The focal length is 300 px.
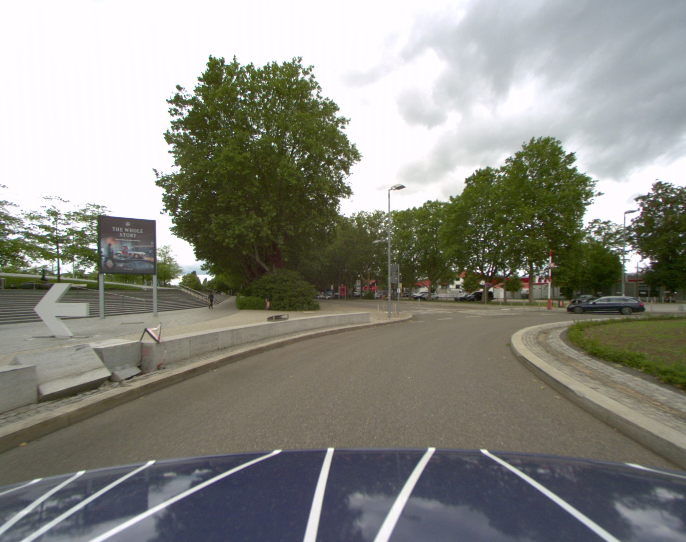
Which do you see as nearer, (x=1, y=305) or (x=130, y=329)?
(x=130, y=329)

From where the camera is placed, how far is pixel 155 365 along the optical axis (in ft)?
18.7

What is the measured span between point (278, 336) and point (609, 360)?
29.2 feet

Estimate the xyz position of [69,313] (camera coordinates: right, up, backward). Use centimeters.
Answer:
(-877, -137, -911)

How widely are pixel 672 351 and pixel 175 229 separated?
109 ft

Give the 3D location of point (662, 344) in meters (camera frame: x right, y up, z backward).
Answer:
(8.90, -2.09, -8.56)

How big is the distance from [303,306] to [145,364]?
20669mm

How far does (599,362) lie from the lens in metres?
6.43

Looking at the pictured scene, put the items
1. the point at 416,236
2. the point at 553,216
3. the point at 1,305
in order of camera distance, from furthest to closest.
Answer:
the point at 416,236
the point at 553,216
the point at 1,305

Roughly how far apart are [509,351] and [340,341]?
17.8ft

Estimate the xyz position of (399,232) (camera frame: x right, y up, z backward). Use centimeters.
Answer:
(1073, 728, -5941)

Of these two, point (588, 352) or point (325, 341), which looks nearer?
point (588, 352)

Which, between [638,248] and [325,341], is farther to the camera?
[638,248]

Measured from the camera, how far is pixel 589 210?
39.3 metres

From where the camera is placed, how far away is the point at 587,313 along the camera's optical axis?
82.9 feet

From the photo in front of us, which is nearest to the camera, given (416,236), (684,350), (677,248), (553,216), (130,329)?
(684,350)

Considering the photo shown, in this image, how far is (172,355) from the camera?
6161mm

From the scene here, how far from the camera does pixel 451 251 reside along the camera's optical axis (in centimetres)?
4441

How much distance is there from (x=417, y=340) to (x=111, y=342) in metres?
10.9

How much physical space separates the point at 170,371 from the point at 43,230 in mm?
43517

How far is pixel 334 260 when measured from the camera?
78.3 meters

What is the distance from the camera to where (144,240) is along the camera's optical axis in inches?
755

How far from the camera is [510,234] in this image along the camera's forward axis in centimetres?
3573
